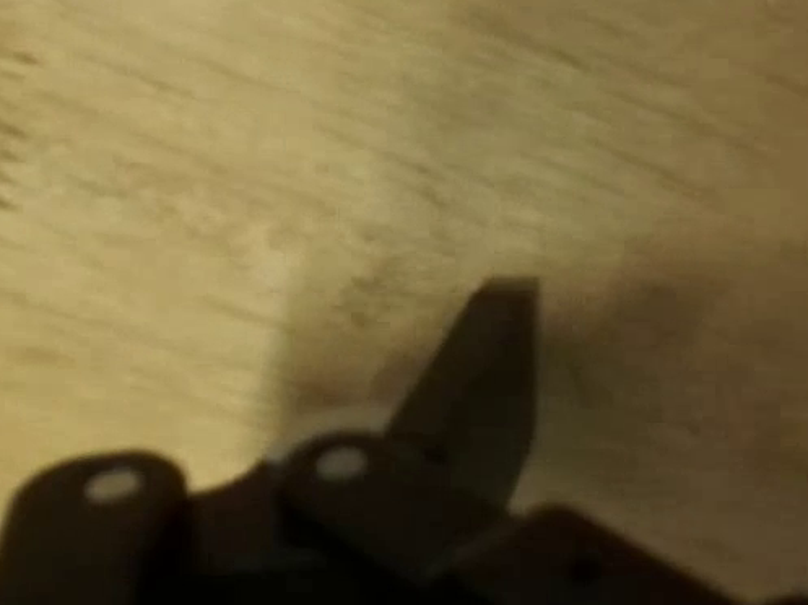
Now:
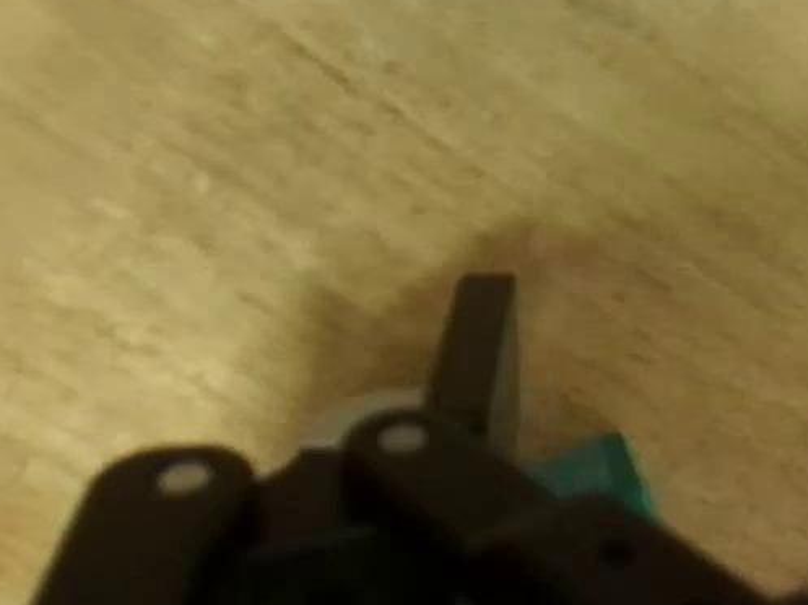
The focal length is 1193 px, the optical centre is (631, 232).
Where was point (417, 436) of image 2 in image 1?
on the gripper
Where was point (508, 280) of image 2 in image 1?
on the gripper
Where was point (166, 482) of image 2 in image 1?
on the gripper
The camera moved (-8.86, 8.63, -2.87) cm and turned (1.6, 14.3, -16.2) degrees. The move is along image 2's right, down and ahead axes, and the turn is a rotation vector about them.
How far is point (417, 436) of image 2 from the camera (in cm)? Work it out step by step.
Match in image 1: it moves with the camera, so can't triangulate
Estimated depth ≈ 11.3 cm
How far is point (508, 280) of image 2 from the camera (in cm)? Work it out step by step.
Match in image 1: it moves with the camera, so can't triangulate
Estimated depth ≈ 15.2 cm
